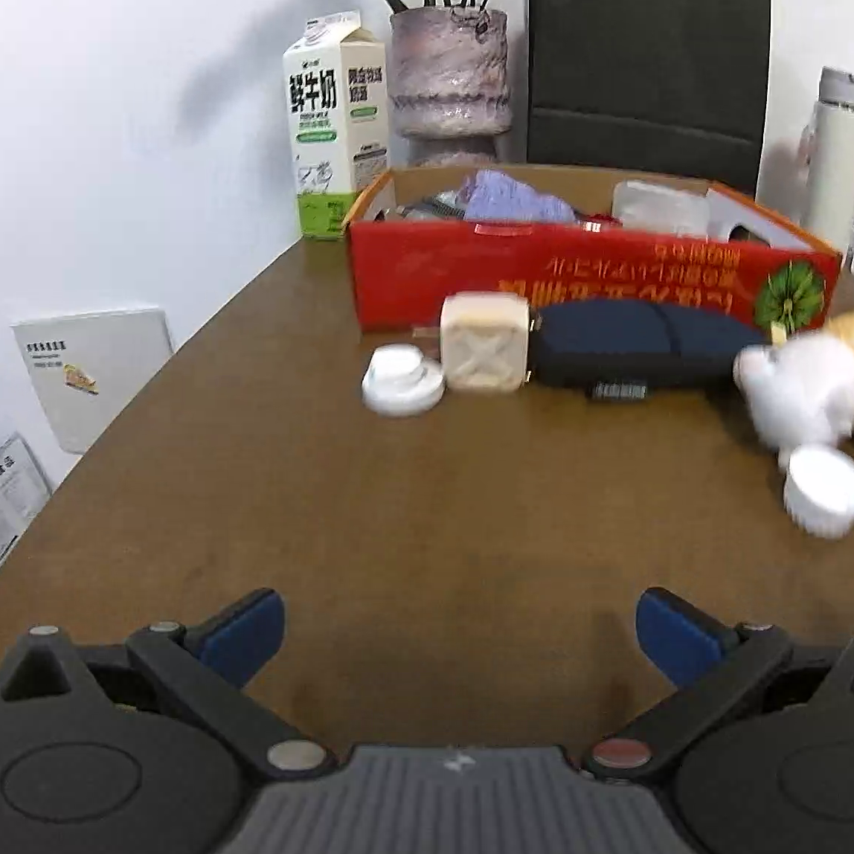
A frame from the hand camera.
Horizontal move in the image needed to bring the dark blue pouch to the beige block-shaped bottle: left.
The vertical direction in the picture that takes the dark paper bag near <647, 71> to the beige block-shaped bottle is down.
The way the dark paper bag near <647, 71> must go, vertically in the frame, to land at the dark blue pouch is down.
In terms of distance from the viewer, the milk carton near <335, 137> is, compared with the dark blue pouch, farther.
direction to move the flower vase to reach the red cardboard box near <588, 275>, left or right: right
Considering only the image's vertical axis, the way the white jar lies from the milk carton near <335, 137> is down.
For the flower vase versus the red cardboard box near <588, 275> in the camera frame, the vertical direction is up.
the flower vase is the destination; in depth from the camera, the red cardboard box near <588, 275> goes farther
